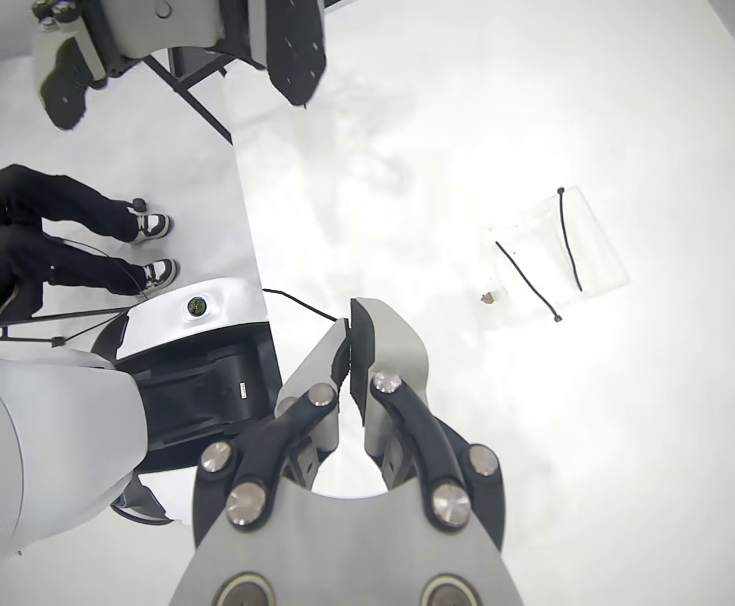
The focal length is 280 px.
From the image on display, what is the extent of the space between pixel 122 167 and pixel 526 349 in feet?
5.18

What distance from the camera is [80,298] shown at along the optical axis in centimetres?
107.6

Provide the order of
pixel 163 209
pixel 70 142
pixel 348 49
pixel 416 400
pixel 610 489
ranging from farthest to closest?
pixel 70 142
pixel 163 209
pixel 348 49
pixel 610 489
pixel 416 400

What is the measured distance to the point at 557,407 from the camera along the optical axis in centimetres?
24.9

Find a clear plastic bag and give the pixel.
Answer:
(596, 252)

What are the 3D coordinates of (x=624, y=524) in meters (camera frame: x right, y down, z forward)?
(0.240, 0.213, 0.221)

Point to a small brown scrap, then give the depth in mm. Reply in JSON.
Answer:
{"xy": [487, 298], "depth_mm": 274}

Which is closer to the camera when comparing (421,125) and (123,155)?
(421,125)

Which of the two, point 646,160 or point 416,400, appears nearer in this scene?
point 416,400

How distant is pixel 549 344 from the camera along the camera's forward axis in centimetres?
25.6

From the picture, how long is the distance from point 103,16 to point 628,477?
0.48 m

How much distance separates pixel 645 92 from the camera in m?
0.25

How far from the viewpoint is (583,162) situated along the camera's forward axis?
263mm

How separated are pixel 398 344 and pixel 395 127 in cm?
30.1

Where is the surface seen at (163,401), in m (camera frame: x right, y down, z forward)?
(-0.466, 0.262, 0.635)

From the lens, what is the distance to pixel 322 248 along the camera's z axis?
12.70 inches

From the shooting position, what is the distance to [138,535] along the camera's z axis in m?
1.01

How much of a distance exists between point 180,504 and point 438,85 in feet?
3.39

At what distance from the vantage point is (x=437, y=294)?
0.940 feet
